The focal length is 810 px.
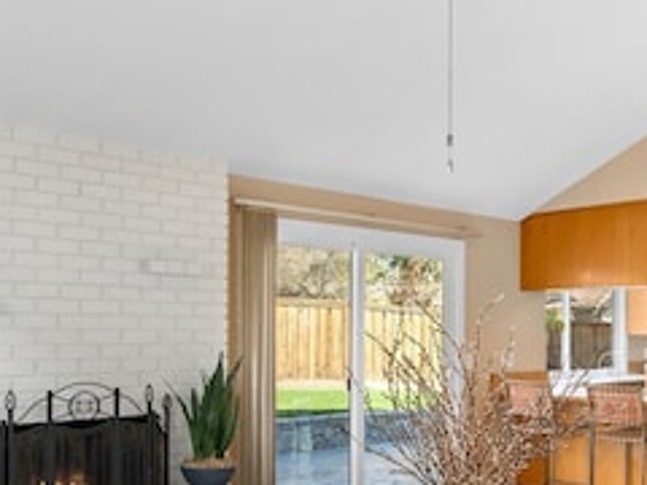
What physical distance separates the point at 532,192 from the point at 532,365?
149 centimetres

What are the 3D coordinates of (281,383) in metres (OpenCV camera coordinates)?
(-0.25, 0.96, 5.53)

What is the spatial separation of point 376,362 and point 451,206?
141 centimetres

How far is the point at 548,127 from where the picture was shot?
5.62 meters

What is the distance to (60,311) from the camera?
14.9ft

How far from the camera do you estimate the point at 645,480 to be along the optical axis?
5.45 meters

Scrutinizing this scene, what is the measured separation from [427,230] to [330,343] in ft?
3.65

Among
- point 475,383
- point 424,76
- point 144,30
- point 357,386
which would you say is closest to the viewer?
point 475,383

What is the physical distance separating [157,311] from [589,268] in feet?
11.0

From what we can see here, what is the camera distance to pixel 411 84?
486cm

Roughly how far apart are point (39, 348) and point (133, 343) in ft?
1.57

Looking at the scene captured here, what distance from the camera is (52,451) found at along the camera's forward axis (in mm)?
4338

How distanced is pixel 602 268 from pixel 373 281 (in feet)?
6.00

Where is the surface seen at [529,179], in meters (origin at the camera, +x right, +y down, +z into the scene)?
(1.61, -0.49, 6.21)

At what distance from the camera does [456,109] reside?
5143 mm

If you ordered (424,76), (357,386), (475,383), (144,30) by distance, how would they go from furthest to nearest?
(357,386)
(424,76)
(144,30)
(475,383)

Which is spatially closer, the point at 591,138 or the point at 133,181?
the point at 133,181

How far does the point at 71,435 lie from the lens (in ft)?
14.4

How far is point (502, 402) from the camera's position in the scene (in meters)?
1.93

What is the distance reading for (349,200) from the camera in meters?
5.78

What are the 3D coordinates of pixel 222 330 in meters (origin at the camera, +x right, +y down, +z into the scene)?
(-0.57, 0.54, 5.03)
